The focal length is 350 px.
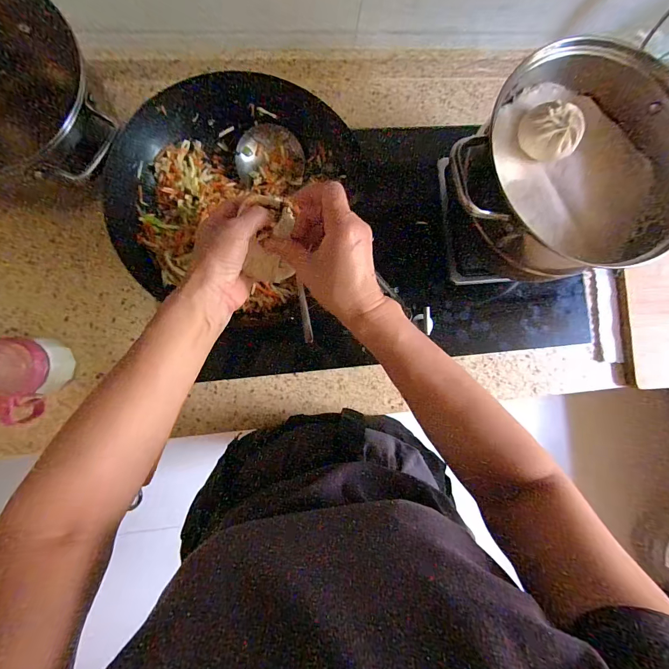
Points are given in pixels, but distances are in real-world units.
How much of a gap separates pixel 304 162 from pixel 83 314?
41.3 cm

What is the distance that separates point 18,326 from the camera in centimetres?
54.6

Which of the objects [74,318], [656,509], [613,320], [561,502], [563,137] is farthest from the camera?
[656,509]

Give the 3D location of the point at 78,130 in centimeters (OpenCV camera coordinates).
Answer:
(-31.5, -25.1, 43.2)

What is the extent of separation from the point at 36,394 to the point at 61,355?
0.059 metres

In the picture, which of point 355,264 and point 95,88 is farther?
point 95,88

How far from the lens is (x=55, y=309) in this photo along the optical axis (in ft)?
1.795

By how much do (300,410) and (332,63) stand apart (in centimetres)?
56.9

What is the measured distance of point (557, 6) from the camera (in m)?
0.533

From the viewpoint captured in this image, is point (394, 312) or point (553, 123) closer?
point (394, 312)

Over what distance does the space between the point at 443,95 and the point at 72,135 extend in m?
0.580

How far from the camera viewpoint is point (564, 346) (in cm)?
61.6

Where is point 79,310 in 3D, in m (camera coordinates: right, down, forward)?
(-0.398, -0.037, 0.549)

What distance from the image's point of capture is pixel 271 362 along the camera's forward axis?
0.491 meters

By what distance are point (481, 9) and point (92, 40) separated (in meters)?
0.576

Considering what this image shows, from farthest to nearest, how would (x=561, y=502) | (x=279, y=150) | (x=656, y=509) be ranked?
1. (x=656, y=509)
2. (x=279, y=150)
3. (x=561, y=502)

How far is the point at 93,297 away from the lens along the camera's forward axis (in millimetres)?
548

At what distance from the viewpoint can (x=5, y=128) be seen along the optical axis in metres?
0.446

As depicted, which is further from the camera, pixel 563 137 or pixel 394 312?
pixel 563 137

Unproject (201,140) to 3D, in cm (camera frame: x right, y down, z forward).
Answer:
(-18.2, -26.6, 48.3)

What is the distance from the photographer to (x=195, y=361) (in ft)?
1.046

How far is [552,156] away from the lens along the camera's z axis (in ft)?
1.459

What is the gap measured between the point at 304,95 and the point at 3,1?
34.4 centimetres
